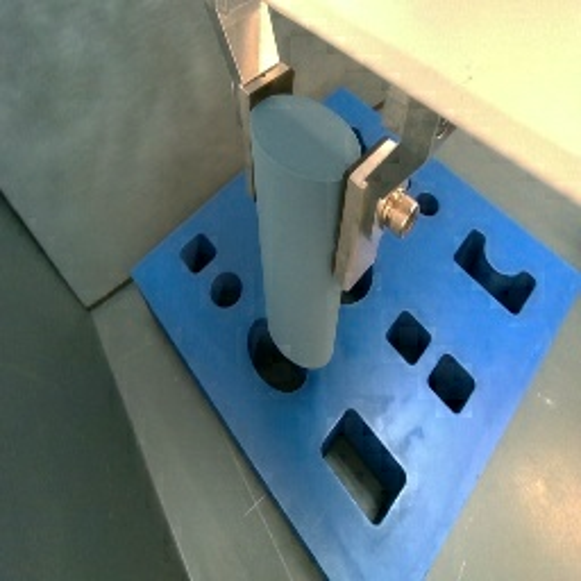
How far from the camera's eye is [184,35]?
0.981ft

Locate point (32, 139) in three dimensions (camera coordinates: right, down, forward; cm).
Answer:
(-18.9, -8.7, 26.6)

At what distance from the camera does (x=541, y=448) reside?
24.9 cm

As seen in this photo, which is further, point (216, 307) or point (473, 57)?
point (216, 307)

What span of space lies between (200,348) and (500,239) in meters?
0.223

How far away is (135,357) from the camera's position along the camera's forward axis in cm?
28.3

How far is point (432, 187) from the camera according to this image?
28.2cm

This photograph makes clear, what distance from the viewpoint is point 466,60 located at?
6.6 cm

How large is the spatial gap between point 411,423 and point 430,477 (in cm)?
2.4

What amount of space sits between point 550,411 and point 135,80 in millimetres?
375

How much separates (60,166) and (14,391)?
150mm

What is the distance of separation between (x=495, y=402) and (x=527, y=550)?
0.260 feet

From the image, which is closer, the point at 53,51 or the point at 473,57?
the point at 473,57

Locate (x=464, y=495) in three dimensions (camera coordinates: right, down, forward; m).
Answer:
(0.099, 0.083, 0.192)

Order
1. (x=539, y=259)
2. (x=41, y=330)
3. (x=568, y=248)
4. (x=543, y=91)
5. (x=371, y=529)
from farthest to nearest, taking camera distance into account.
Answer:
(x=568, y=248) > (x=539, y=259) > (x=41, y=330) > (x=371, y=529) > (x=543, y=91)

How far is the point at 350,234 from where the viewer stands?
0.118 m

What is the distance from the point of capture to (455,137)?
0.378 metres

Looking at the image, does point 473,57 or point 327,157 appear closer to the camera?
point 473,57

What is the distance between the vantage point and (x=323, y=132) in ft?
0.395

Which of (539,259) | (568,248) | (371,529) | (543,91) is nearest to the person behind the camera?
(543,91)

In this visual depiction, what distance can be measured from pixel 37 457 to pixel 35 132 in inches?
7.45

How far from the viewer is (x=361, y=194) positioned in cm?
10.4

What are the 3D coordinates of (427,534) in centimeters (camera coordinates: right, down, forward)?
(7.6, 9.5, 18.5)
